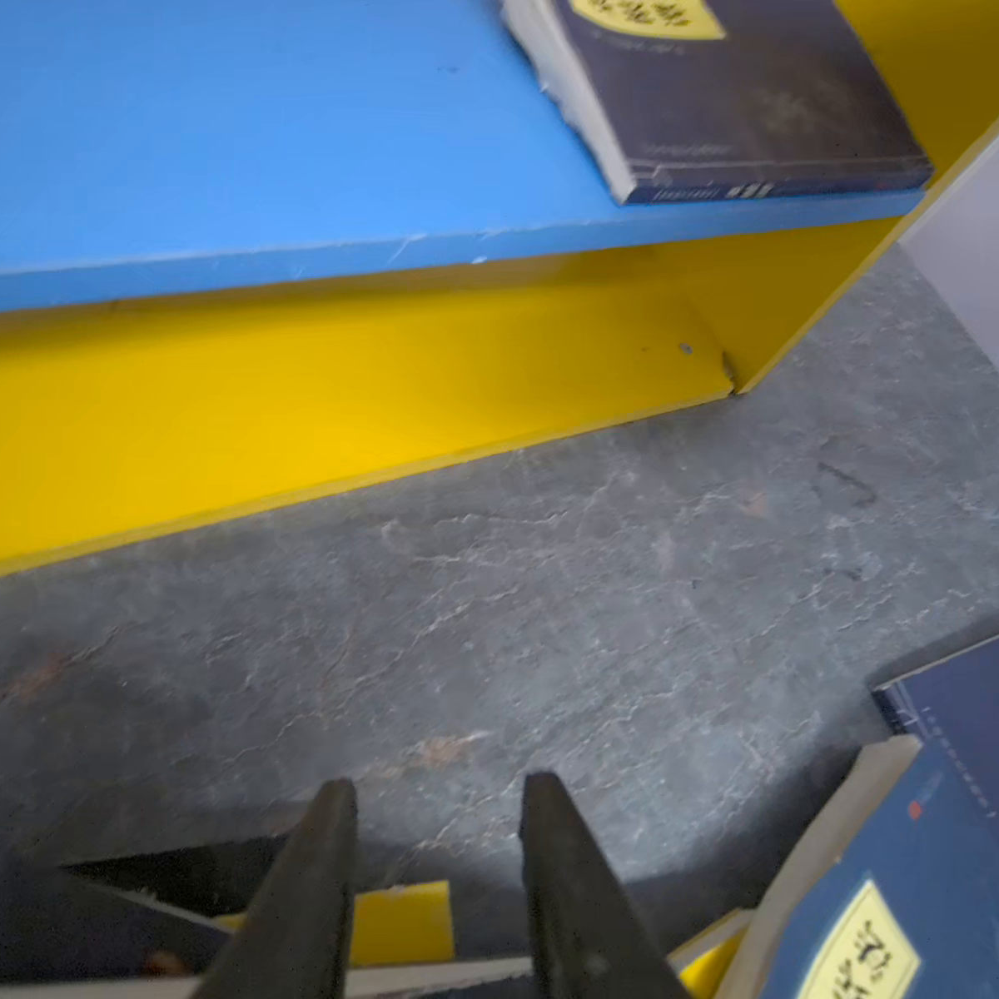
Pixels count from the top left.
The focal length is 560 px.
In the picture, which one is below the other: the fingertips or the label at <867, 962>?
The label at <867, 962>.
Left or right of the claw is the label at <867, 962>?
Right.
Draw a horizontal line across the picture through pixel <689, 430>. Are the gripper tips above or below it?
Below.
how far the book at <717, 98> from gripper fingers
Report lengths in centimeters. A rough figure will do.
About 27cm.
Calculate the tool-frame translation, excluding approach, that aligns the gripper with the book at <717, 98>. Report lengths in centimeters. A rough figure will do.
12cm to the right / 12cm up.
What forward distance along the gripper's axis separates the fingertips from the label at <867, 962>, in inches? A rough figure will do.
About 2in.
